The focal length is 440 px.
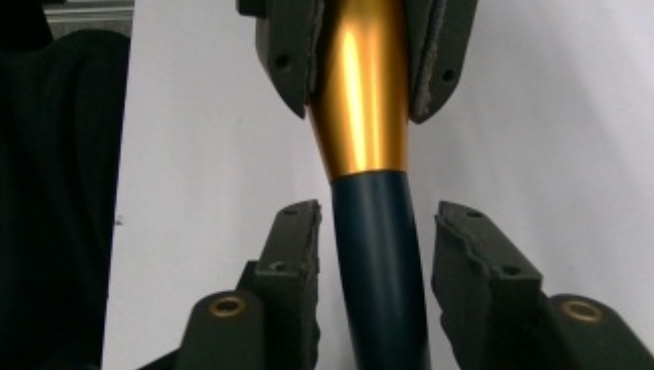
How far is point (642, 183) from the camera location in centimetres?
17.1

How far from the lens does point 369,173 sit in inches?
3.46

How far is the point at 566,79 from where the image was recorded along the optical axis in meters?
0.196

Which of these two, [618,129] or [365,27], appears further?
[618,129]

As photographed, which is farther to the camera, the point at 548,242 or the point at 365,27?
the point at 548,242

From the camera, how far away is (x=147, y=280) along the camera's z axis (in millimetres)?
143

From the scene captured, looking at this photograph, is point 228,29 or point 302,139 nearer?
point 302,139

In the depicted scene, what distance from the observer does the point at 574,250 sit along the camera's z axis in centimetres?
15.5

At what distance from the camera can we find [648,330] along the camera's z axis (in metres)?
0.142

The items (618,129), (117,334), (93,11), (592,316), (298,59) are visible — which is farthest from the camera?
(93,11)

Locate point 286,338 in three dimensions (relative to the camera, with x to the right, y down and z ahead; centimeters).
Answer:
(-0.7, 2.5, 7.1)

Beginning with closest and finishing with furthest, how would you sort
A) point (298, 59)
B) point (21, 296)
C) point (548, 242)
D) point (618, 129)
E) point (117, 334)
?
point (298, 59) < point (117, 334) < point (548, 242) < point (618, 129) < point (21, 296)

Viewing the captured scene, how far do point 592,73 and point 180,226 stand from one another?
19.0 centimetres

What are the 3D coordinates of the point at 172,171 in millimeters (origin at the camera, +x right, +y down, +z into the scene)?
(-57, -5, 163)

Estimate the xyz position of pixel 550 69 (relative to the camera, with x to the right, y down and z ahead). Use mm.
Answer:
(101, -52, 198)

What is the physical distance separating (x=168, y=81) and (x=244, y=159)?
51 millimetres

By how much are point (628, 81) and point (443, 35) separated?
0.155 meters

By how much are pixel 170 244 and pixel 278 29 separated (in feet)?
0.309

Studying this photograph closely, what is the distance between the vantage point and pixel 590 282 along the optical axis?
149 mm

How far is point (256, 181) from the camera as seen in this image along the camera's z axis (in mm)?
163

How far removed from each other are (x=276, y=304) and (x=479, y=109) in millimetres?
145

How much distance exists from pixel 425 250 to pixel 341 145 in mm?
73

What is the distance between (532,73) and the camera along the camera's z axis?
196 mm
